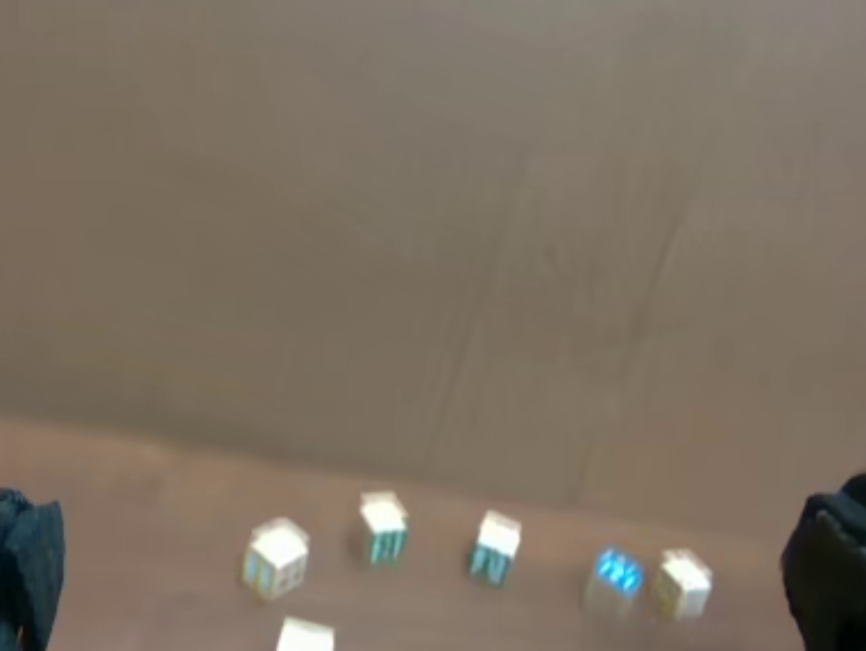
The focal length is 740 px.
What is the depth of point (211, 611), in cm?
46.5
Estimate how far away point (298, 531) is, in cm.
55.9
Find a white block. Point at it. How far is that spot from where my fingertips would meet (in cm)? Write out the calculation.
Where the fingertips would meet: at (392, 535), depth ≈ 9.5 cm
White block: at (681, 579), depth ≈ 56.9 cm
Ahead = object depth - fingertip depth = 56.9 - 9.5 = 47.4 cm
Right of the fingertips ≈ 22.0 cm
Down from the fingertips ≈ 20.3 cm
Distance = √(ahead² + right² + down²) = √(47.4² + 22.0² + 20.3²) = 56.1 cm
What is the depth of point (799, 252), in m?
0.630
